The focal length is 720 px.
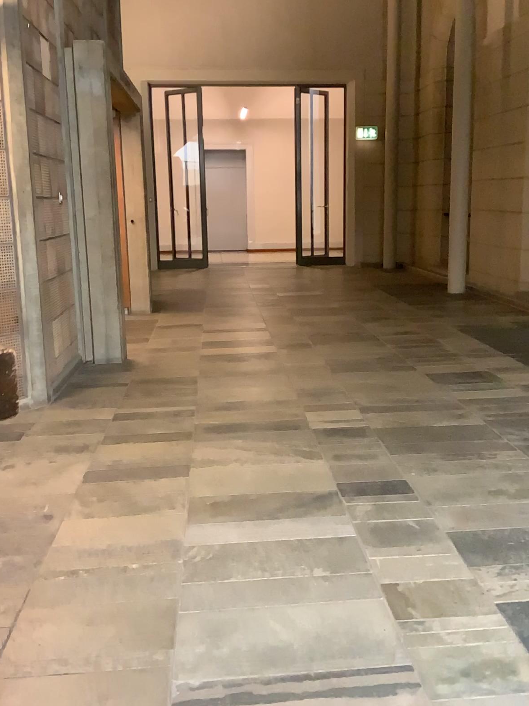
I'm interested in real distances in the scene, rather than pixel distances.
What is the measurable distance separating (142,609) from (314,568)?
55 centimetres

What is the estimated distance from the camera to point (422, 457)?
3242mm

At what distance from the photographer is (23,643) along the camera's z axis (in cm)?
196

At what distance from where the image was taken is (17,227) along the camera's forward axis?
3.99m

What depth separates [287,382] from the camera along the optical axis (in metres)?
4.53

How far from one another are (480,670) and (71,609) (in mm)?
1133

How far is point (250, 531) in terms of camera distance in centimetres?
257

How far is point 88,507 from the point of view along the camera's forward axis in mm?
2798

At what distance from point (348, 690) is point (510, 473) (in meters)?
1.56

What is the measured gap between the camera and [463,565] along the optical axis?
7.55 feet

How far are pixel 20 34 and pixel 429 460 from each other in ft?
10.4

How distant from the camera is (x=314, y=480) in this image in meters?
3.01

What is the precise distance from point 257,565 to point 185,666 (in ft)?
1.75

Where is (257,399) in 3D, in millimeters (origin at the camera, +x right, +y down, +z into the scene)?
(-42, 269, 4202)

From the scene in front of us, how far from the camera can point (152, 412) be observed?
13.2 ft

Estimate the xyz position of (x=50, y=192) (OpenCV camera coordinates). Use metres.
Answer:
(-1.33, -1.00, 4.48)

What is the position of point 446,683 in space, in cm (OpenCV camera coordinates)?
(44, 79, 175)
